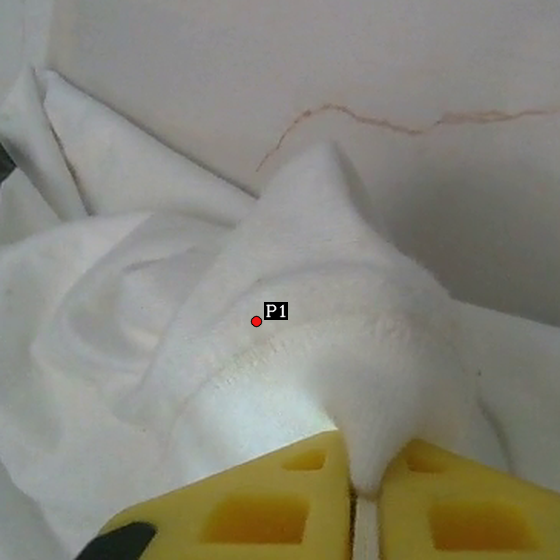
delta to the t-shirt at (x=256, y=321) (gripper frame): left 0.019 m; up 0.014 m; forward 0.017 m
